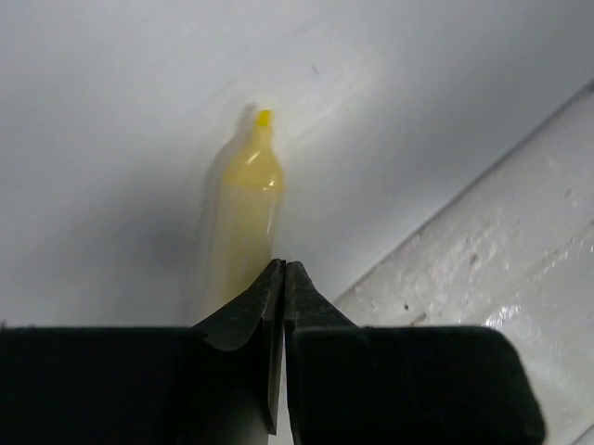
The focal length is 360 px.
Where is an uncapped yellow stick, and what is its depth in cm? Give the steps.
Position in the image: (249, 195)
Edges: (217, 207), (275, 217)
Apparent size = √((275 − 217)² + (217 − 207)²) = 59 px
True size ≈ 2.3 cm
Depth = focal length × true size / apparent size = 360 × 2.3 / 59 = 14.0 cm
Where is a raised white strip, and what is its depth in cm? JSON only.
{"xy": [483, 260], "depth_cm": 21.0}
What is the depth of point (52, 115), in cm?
10.8
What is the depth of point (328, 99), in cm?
13.8
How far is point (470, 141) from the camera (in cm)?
17.2
